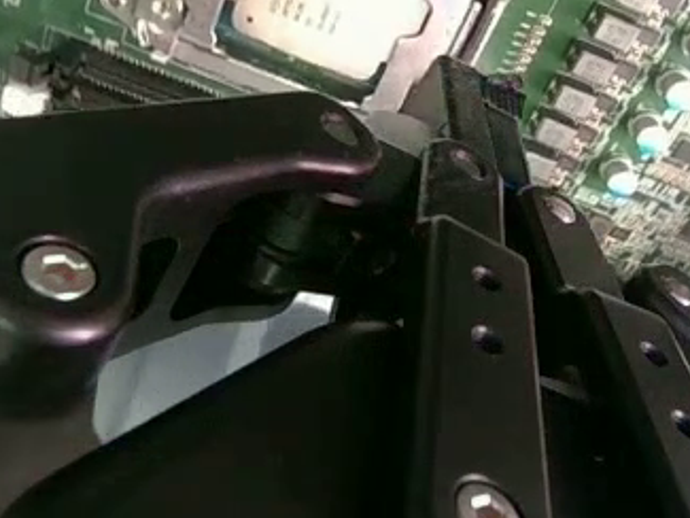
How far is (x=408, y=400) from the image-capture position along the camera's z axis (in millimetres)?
76

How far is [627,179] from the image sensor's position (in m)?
0.22

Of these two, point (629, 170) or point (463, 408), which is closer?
point (463, 408)

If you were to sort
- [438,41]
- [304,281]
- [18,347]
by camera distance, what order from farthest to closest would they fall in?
1. [438,41]
2. [304,281]
3. [18,347]

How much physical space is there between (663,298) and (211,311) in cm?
6.1

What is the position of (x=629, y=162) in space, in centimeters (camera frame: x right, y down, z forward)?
(7.7, -2.6, 22.0)

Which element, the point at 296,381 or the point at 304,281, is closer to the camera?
the point at 296,381

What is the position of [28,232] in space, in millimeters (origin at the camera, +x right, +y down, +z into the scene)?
(-27, -2, 75)

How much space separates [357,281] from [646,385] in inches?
1.64

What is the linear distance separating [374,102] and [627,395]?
13.8 centimetres

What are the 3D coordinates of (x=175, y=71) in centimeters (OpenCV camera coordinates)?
(-4.5, -5.0, 22.0)

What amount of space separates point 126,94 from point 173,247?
0.14 meters

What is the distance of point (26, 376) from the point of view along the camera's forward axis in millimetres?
71

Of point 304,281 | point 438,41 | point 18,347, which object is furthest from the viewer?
point 438,41

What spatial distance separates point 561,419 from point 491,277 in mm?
17

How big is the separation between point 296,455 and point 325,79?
0.15m

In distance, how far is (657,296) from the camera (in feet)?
0.38

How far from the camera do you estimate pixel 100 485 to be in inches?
2.53

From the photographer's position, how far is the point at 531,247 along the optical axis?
11.6cm

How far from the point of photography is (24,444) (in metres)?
0.07

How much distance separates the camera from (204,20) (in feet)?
0.67

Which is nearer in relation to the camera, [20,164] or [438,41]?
[20,164]

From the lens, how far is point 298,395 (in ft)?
0.26
